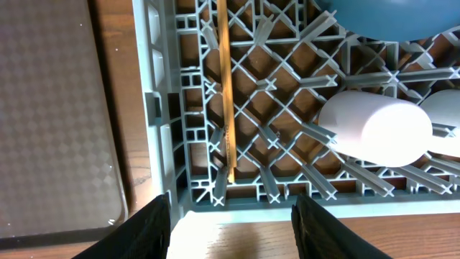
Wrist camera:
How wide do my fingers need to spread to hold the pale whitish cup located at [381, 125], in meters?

0.059 m

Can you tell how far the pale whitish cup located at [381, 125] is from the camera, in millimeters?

191 mm

